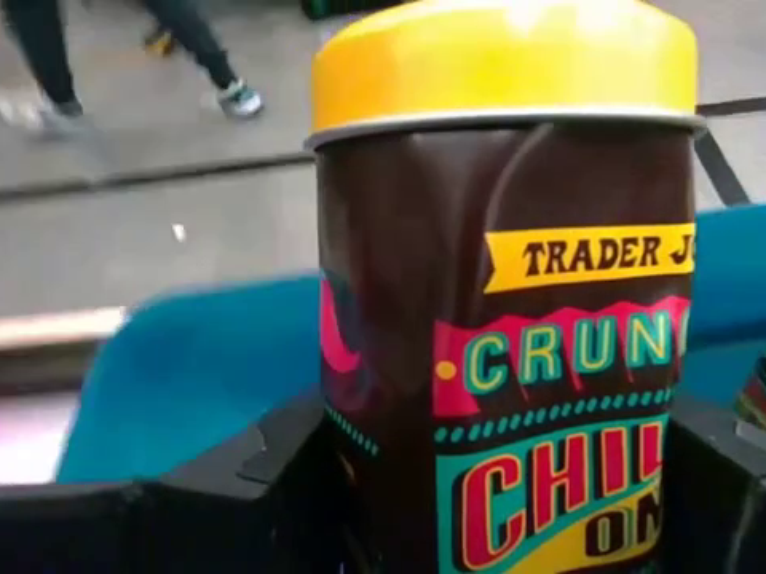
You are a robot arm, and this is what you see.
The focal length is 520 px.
### Self-check: in my camera frame, up or down to aim at the yellow lid?
A) up B) down
A) up

